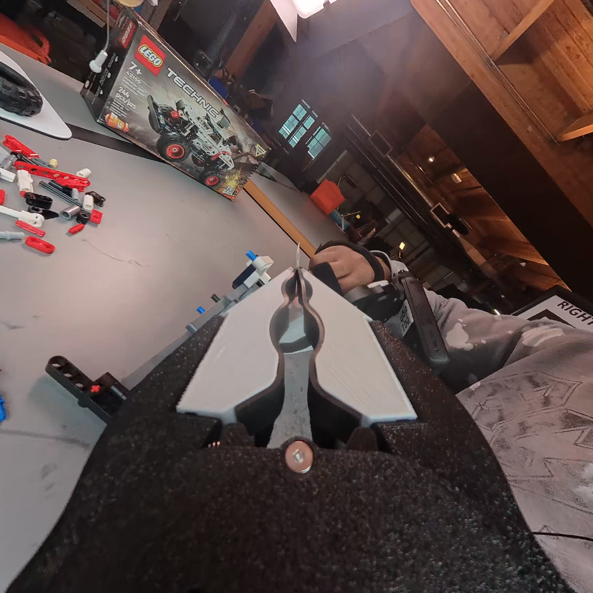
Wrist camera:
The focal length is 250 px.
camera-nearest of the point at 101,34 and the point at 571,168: The point at 101,34
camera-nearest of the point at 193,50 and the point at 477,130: The point at 193,50
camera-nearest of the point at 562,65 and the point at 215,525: The point at 215,525
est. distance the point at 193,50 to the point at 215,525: 12.6 feet
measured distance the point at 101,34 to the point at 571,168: 15.8 feet
